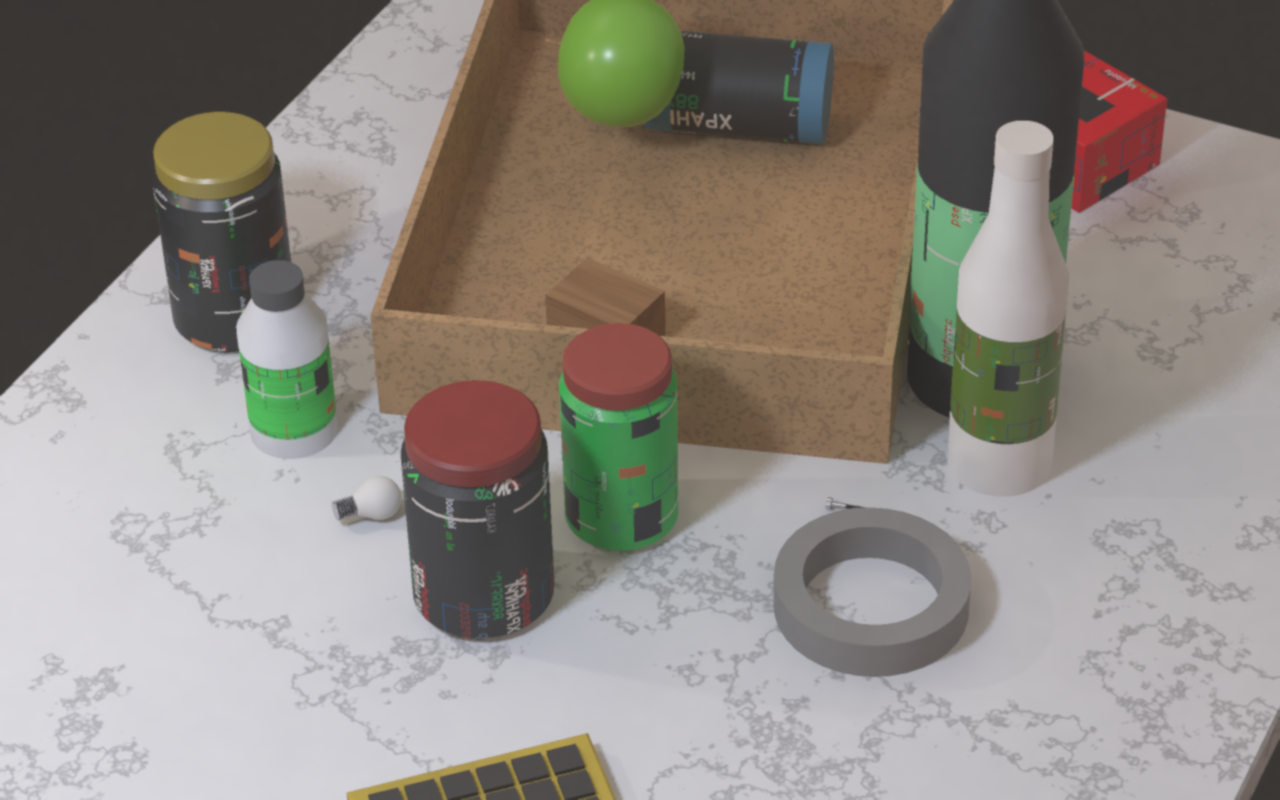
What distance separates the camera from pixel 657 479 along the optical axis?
176.2 centimetres

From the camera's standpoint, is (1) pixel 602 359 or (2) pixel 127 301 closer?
(1) pixel 602 359

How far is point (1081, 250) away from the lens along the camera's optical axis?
78.36 inches

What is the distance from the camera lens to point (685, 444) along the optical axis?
1861mm

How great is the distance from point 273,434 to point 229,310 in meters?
0.097

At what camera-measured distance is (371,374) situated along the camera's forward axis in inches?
75.30

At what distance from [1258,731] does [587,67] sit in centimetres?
59.2

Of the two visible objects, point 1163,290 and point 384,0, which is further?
point 384,0

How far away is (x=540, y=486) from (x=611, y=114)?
14.43 inches

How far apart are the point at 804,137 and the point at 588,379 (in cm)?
38.6

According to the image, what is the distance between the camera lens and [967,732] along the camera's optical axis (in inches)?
66.43

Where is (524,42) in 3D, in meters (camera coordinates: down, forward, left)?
(-0.241, 2.164, 0.078)

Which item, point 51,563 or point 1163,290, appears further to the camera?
point 1163,290

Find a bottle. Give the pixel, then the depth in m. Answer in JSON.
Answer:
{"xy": [286, 365], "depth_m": 1.811}

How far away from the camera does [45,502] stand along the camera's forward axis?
1833 mm

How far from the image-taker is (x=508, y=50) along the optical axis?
2.142 metres

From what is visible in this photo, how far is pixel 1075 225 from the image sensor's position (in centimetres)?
200.9

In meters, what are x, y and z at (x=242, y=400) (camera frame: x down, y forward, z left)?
(0.000, 1.897, 0.235)
